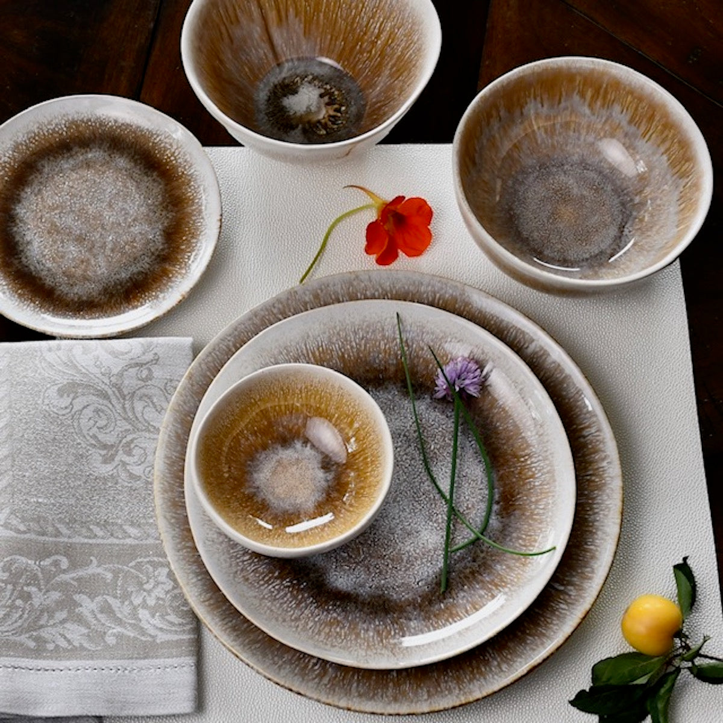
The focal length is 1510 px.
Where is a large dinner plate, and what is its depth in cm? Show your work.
Position in the image: (509, 640)
Edges: (158, 502), (617, 520)
Apparent size = sqrt((617 - 158)^2 + (520 - 502)^2) = 459 px
Real size ≈ 26.6 cm
Depth = focal length * real size / apparent size = 1510 * 26.6 / 459 = 87.5 cm
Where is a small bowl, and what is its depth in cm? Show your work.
Position in the image: (581, 174)
Edges: (455, 150), (708, 200)
Apparent size = sqrt((708 - 455)^2 + (200 - 150)^2) = 258 px
Real size ≈ 16.1 cm
Depth = focal length * real size / apparent size = 1510 * 16.1 / 258 = 94.2 cm
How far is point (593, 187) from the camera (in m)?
0.95
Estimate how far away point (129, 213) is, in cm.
96.0
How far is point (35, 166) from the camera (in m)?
0.96
